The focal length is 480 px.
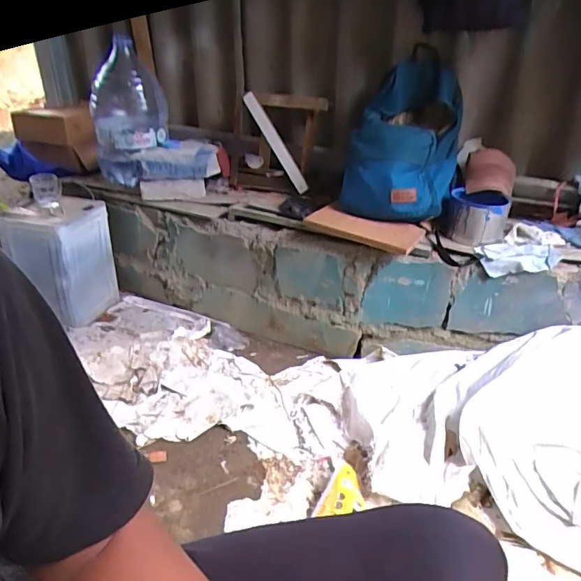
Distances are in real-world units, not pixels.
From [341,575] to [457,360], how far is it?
3.324ft

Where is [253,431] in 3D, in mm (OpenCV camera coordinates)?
(-89, 344, 1175)

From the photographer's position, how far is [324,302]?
1.393 meters

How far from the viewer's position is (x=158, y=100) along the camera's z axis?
159.2cm

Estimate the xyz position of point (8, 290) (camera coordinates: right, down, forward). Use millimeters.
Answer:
(-134, 0, 229)

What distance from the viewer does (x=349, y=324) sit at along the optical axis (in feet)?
4.512

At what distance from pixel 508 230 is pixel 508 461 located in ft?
2.159

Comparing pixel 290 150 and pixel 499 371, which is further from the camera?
pixel 290 150

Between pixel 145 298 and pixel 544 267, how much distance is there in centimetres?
123.2

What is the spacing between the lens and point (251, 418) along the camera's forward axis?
3.935ft

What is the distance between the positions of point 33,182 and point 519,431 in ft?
4.943

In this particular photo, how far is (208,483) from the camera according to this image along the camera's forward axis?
1.049 metres

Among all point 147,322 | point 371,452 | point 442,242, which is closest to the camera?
point 371,452

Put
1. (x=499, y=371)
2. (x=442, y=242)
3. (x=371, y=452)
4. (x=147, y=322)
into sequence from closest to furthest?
(x=371, y=452) < (x=499, y=371) < (x=442, y=242) < (x=147, y=322)

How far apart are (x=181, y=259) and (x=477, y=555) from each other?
1.280m

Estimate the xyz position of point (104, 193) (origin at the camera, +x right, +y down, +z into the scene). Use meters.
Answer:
(-0.600, -0.314, 1.558)

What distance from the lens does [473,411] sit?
3.637ft

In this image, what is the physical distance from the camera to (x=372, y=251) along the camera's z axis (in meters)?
1.273

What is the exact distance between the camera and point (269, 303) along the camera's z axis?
4.781 ft

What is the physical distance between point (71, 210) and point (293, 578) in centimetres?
138.7

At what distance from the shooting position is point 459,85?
1649 millimetres

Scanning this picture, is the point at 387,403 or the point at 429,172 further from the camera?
the point at 429,172

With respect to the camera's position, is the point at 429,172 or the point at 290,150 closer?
the point at 429,172
